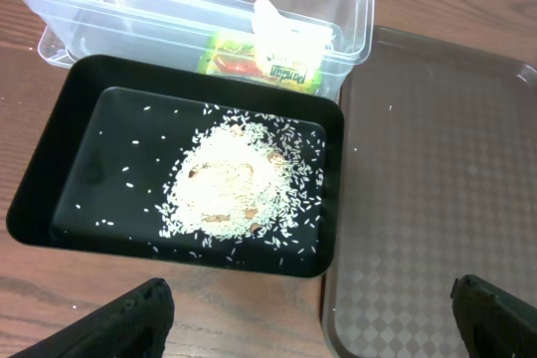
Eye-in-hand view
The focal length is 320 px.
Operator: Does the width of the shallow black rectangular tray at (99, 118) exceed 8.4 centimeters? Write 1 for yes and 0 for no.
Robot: 1
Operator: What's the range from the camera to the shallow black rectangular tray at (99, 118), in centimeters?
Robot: 33.2 centimeters
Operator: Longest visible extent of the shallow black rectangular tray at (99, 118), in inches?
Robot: 10.8 inches
